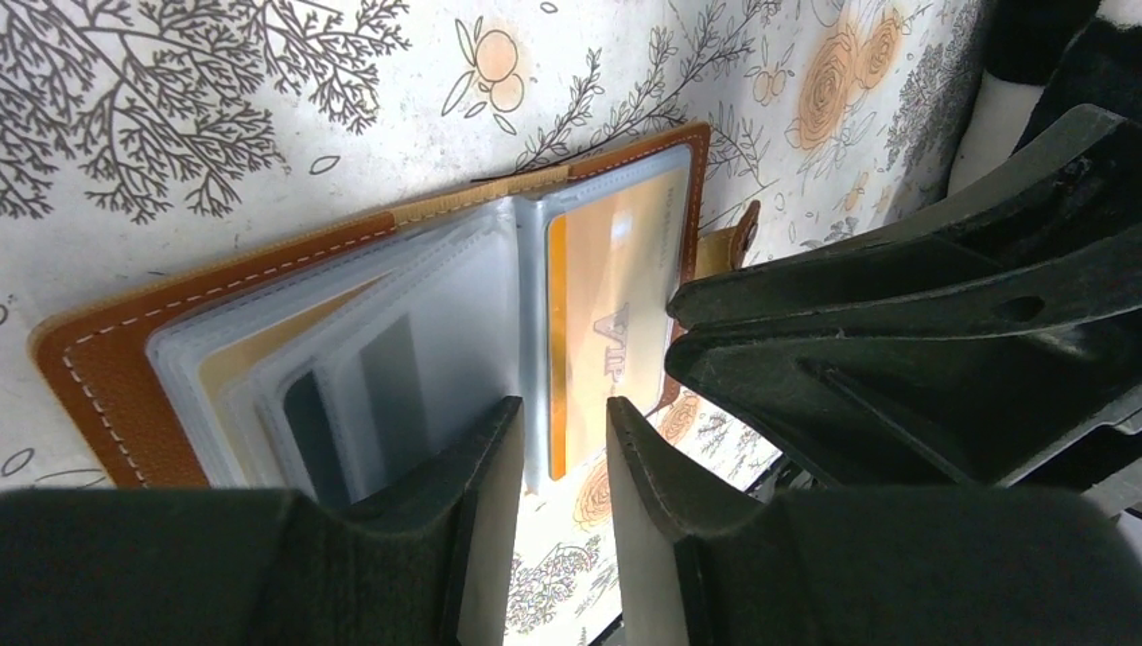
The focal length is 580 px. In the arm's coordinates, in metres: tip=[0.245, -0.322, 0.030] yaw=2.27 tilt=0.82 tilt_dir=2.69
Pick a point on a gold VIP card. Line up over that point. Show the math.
Gold VIP card: pixel (612, 238)
Spot straight below the gripper: (545, 388)
Error right in the picture ≈ 0.024 m
Error up in the picture ≈ 0.035 m
Picture right, in the arm's axes = (cos(yaw), sin(yaw)) = (cos(2.27), sin(2.27)) = (-0.644, 0.765)
Picture up, in the arm's axes = (-sin(yaw), cos(yaw)) = (-0.765, -0.644)
Move = error right · picture right + error up · picture up = 0.024 · (-0.644, 0.765) + 0.035 · (-0.765, -0.644) = (-0.042, -0.004) m
Goal = tip + move = (0.245, -0.322) + (-0.042, -0.004) = (0.203, -0.326) m
Distance to move = √((-0.042)² + (-0.004)²) = 0.042 m
Lined up to begin with (within 0.02 m)? 0.042 ≥ 0.02, so no
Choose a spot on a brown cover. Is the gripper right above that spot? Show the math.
Brown cover: pixel (89, 342)
Spot straight below the gripper: (545, 388)
Error right in the picture ≈ -0.082 m
Error up in the picture ≈ 0.049 m
Picture right, in the arm's axes = (cos(yaw), sin(yaw)) = (cos(2.27), sin(2.27)) = (-0.644, 0.765)
Picture up, in the arm's axes = (-sin(yaw), cos(yaw)) = (-0.765, -0.644)
Move = error right · picture right + error up · picture up = -0.082 · (-0.644, 0.765) + 0.049 · (-0.765, -0.644) = (0.015, -0.094) m
Goal = tip + move = (0.245, -0.322) + (0.015, -0.094) = (0.260, -0.416) m
Distance to move = √(0.015² + (-0.094)²) = 0.095 m
Lined up (within 0.02 m)? 0.095 ≥ 0.02, so no
